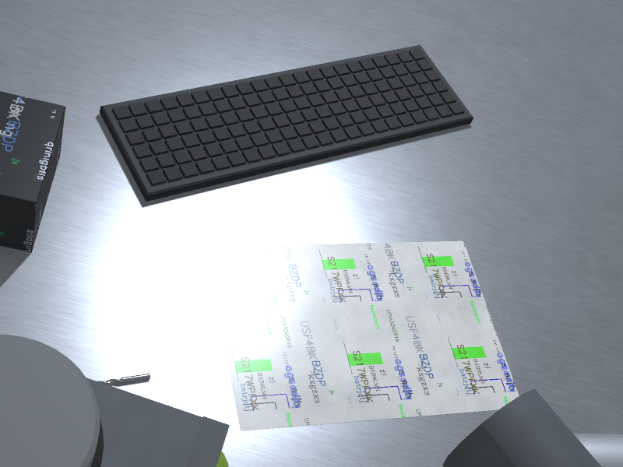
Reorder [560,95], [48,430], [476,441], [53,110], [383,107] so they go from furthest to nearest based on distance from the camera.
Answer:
[560,95], [383,107], [53,110], [476,441], [48,430]

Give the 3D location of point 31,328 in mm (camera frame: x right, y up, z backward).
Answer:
(-261, -89, -1009)

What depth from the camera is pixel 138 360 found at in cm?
101.7

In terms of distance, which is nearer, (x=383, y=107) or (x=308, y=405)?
(x=308, y=405)

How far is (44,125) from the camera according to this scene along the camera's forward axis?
41.59 inches

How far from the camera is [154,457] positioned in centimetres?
58.6

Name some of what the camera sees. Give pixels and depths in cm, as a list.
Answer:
- keyboard [280,120]: 123.2 cm

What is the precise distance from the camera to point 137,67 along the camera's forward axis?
4.096 feet

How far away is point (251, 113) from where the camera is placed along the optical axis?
1232 millimetres

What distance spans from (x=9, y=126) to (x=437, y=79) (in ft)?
1.80

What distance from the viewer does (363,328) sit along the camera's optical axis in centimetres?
110.7

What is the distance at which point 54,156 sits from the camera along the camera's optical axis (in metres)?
1.07

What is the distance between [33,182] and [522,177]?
59.0 cm

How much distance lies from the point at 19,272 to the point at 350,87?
0.47m

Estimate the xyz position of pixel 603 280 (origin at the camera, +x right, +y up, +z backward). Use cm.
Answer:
(33.2, -5.4, -123.5)

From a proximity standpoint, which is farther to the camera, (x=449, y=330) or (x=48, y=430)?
(x=449, y=330)

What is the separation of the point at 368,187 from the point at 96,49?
1.154 feet

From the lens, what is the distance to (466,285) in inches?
46.36
